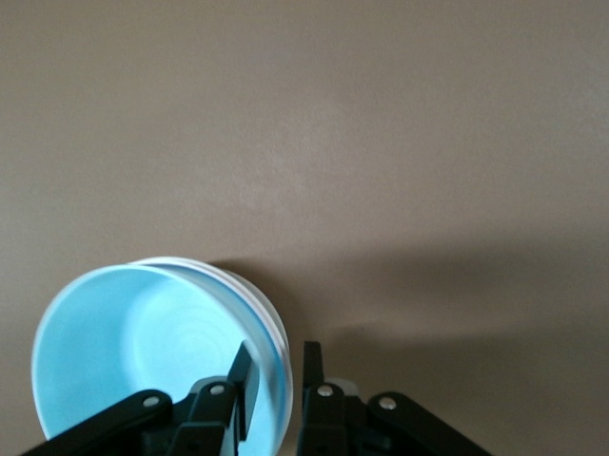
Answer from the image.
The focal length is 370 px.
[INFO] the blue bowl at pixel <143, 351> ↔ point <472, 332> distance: 185 mm
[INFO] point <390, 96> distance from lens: 199 mm
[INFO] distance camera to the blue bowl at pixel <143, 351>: 213 mm
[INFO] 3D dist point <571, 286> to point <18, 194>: 332 mm
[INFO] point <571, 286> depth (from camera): 187 mm
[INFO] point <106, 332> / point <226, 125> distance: 133 mm
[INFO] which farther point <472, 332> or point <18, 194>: point <18, 194>
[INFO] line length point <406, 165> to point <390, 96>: 39 mm
